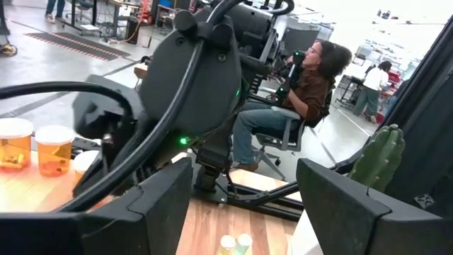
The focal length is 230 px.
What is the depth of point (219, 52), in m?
0.143
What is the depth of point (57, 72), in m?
2.902
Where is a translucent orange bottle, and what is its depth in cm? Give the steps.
Location: (16, 127)
Opposite edges: (16, 118), (16, 171)
Size in the image = 171 − 118 = 53 px
True size ≈ 7.8 cm
Distance from the camera = focal length × true size ÷ size in the image = 230 × 7.8 ÷ 53 = 33.8 cm
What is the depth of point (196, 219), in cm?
54.0
